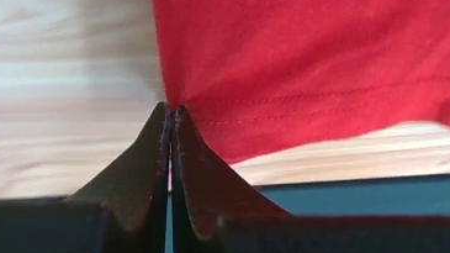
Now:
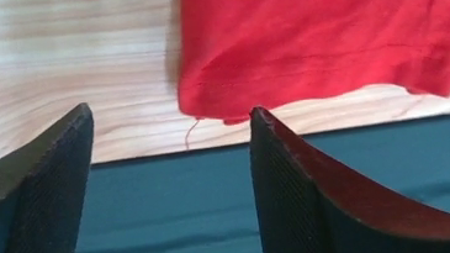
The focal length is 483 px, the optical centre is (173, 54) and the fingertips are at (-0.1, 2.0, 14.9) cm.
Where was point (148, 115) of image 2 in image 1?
[79, 153]
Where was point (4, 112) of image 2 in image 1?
out of view
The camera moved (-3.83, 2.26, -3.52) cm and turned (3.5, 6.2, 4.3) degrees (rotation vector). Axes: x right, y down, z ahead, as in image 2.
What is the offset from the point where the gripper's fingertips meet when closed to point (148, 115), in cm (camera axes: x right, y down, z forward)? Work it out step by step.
Same point in image 1: (79, 153)
Lens distortion: small
With the camera's turn undone = (79, 153) rotated by (-3.5, -6.2, -4.3) degrees = (31, 196)
Parallax in x = 31 − 148 = -117 px
Pixels from centre = 31 − 173 = -142 px
Depth = (focal length × move right − pixels from centre × move ahead) / parallax = (483 × (-3.83) − (-142) × (-3.52)) / (-117) = (-1849.89 − 499.84) / (-117) = -2349.73 / (-117) = 20.1 cm
Right of the camera = (x − centre x) × depth / focal length = (148 − 173) × 20.1 / 483 = -1.0 cm
Down from the camera = (y − centre y) × depth / focal length = (115 − 54) × 20.1 / 483 = 2.5 cm
Offset = (right, down, depth) − fingertips = (-1.0, 2.5, 20.1) − (-0.1, 2.0, 14.9) = (-0.9, 0.5, 5.2) cm
Between the fingers? no
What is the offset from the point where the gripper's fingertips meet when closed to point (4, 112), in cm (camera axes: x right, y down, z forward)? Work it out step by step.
Same point in image 1: out of view, so can't triangulate
Estimated depth ≈ 17.5 cm
Right of the camera = (x − centre x) × depth / focal length = (4 − 173) × 17.5 / 483 = -6.1 cm
Down from the camera = (y − centre y) × depth / focal length = (112 − 54) × 17.5 / 483 = 2.1 cm
Offset = (right, down, depth) − fingertips = (-6.1, 2.1, 17.5) − (-0.1, 2.0, 14.9) = (-6.0, 0.1, 2.6) cm
Between the fingers? no
